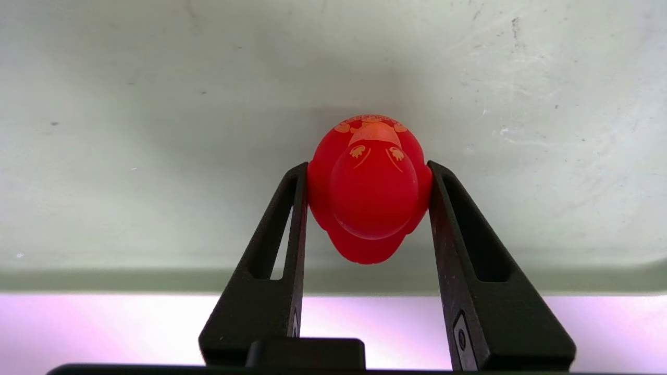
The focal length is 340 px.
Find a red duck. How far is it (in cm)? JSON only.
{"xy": [370, 189], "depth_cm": 10.7}
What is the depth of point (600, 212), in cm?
14.6
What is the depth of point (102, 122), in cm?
13.8
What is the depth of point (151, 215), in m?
0.159
